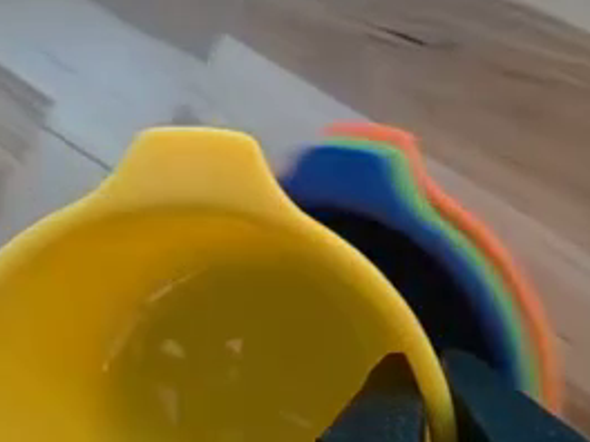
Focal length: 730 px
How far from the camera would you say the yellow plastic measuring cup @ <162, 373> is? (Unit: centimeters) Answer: 12.5 cm
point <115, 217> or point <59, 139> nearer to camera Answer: point <115, 217>
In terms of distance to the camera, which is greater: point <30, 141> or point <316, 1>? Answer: point <30, 141>
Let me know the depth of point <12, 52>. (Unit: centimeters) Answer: 24.0 cm
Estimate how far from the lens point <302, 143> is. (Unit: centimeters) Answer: 19.5 cm
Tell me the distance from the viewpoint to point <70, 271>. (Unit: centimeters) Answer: 10.7 cm
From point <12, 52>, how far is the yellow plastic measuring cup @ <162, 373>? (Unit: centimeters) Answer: 15.4 cm
